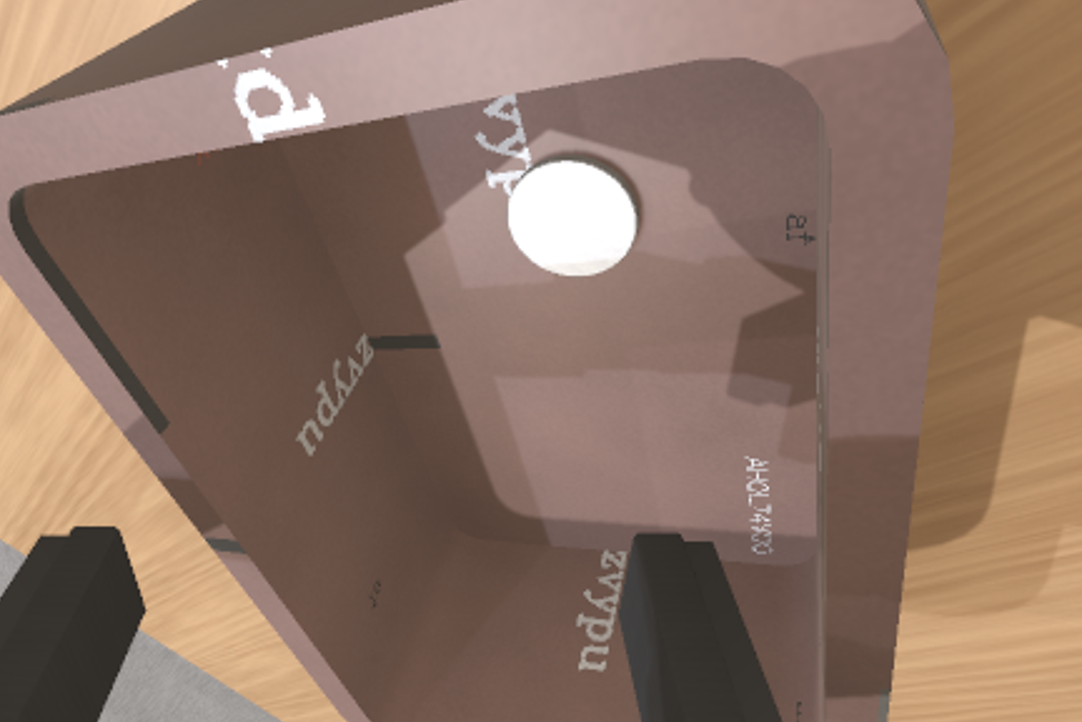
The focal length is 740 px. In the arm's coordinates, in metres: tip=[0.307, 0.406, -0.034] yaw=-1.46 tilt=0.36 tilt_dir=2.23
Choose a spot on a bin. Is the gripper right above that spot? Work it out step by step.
Bin: at (482, 382)
Going straight down, the gripper lands at: (478, 359)
Offset right in the picture ≈ 0.001 m
Offset up in the picture ≈ -0.005 m
Picture right, in the arm's axes = (cos(yaw), sin(yaw)) = (cos(-1.46), sin(-1.46)) = (0.111, -0.994)
Picture up, in the arm's axes = (-sin(yaw), cos(yaw)) = (0.994, 0.111)
Move = offset right * picture right + offset up * picture up = 0.001 * (0.111, -0.994) + (-0.005) * (0.994, 0.111) = (-0.005, -0.002) m
Goal = tip + move = (0.307, 0.406) + (-0.005, -0.002) = (0.302, 0.404) m
Length of the move = sqrt((-0.005)^2 + (-0.002)^2) = 0.005 m
Lined up (within 0.02 m)? 0.005 < 0.02, so yes
